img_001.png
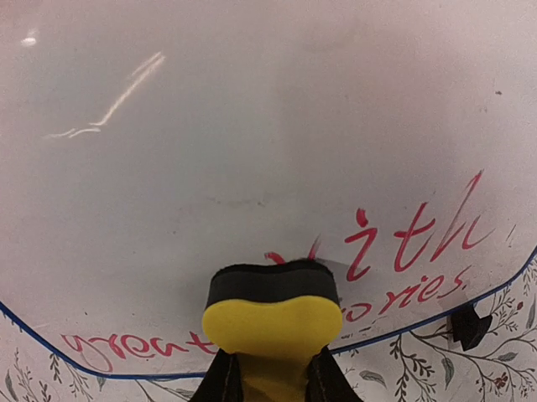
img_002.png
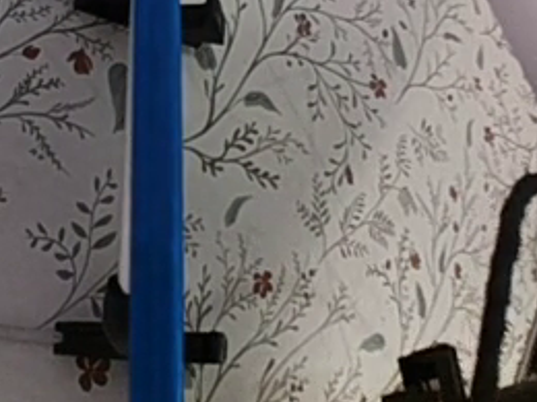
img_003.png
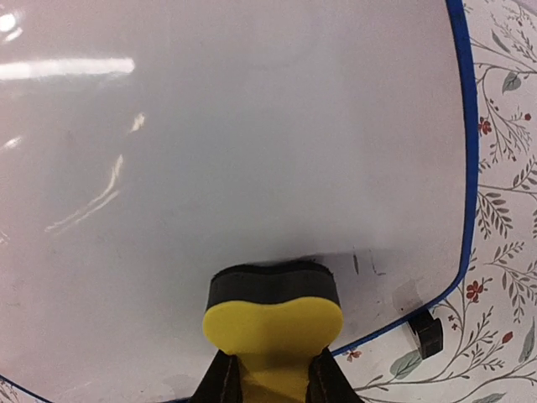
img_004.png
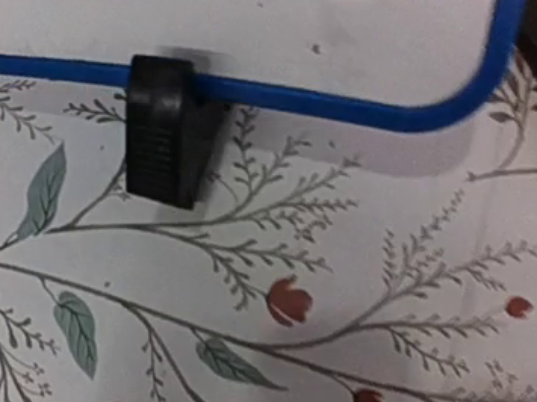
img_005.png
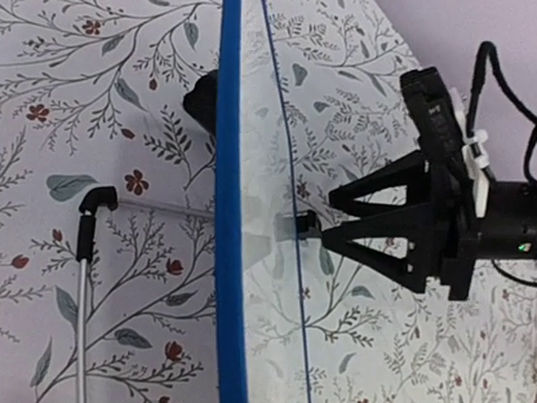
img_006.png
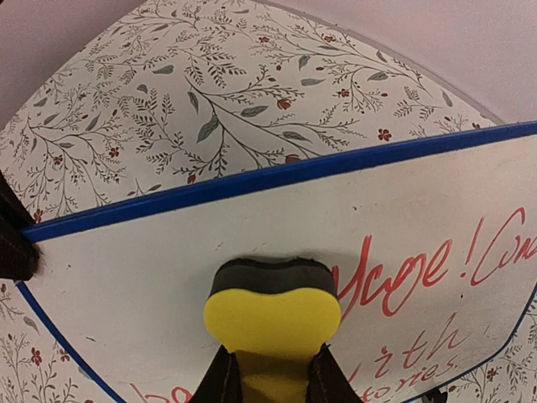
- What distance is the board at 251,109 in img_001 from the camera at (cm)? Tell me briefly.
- Approximately 5.7 cm.
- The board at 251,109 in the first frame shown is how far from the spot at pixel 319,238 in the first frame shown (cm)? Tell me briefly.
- About 4.3 cm.
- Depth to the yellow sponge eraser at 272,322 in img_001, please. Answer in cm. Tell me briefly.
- Roughly 7.1 cm from the viewpoint.
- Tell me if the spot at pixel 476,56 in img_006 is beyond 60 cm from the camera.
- no
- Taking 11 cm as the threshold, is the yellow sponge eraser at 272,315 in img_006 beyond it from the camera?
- no
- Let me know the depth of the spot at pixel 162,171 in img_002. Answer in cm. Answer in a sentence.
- The depth is 7.6 cm.
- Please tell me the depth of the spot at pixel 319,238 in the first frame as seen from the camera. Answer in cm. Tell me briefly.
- Somewhere near 8.2 cm.
